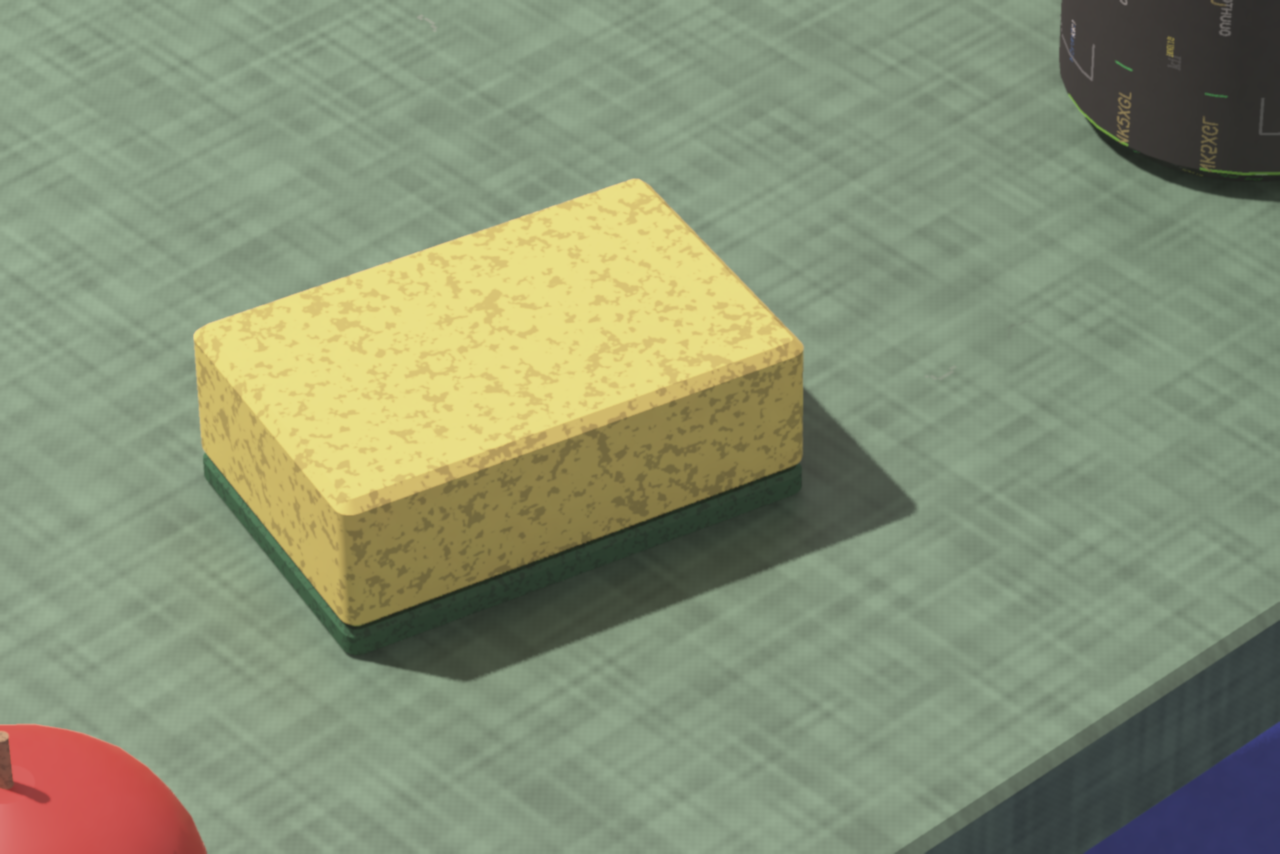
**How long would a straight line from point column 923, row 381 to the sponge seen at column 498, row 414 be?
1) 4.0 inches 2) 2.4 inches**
1

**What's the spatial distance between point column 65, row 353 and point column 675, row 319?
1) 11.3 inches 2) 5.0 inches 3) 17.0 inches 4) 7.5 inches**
2

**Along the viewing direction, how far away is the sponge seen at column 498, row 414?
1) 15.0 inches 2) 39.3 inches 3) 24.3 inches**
2

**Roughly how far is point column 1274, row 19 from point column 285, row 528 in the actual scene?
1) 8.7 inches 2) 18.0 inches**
1

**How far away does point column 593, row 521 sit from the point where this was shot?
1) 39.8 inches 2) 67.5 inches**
1

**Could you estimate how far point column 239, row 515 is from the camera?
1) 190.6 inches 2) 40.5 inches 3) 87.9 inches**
2

